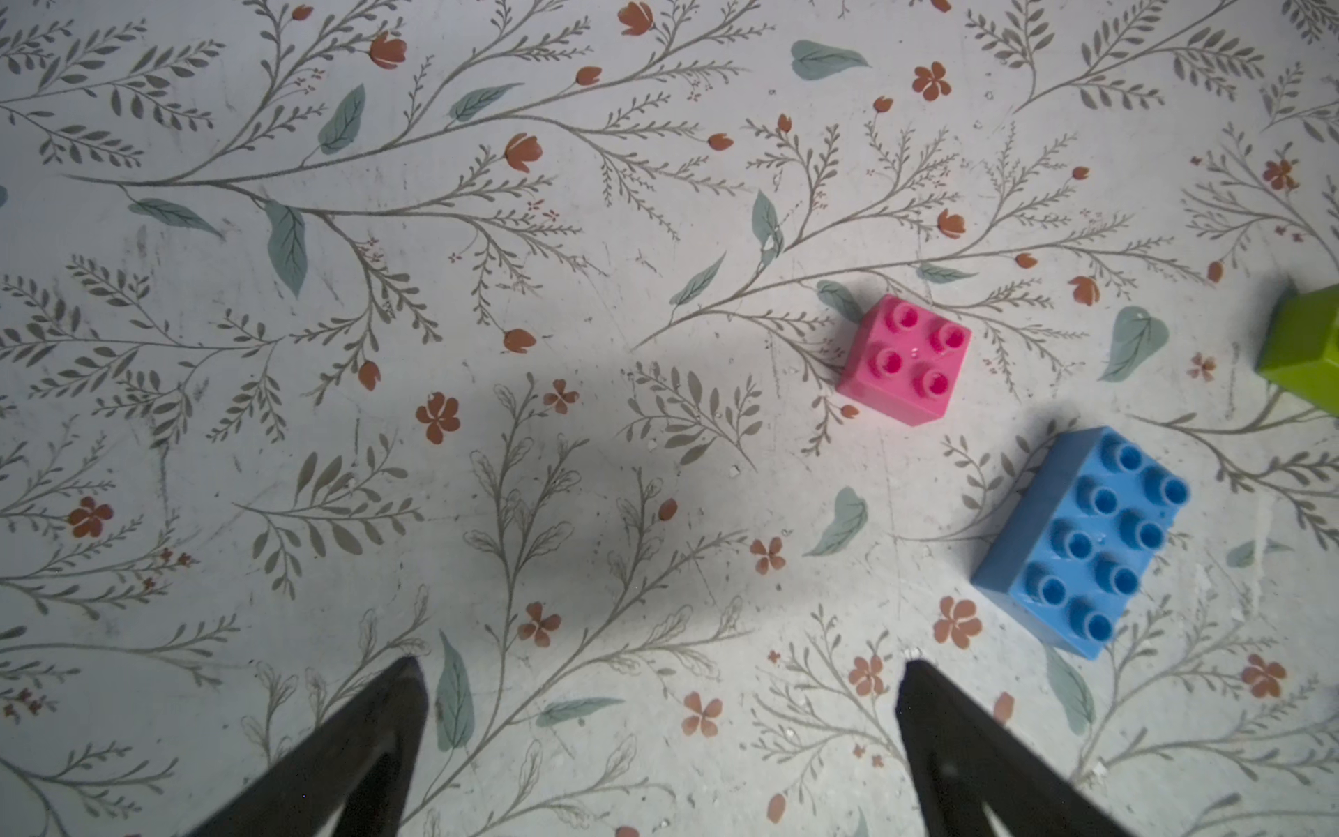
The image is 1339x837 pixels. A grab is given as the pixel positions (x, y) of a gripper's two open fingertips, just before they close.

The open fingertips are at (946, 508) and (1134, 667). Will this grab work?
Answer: Yes

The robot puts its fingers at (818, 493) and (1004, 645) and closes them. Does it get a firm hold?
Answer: No

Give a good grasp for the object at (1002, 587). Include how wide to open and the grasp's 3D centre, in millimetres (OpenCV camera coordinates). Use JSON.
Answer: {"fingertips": [[987, 472], [1153, 595]], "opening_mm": 66, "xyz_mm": [138, 36, 162]}

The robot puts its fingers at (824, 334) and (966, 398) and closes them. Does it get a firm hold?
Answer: Yes

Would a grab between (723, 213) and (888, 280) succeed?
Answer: No

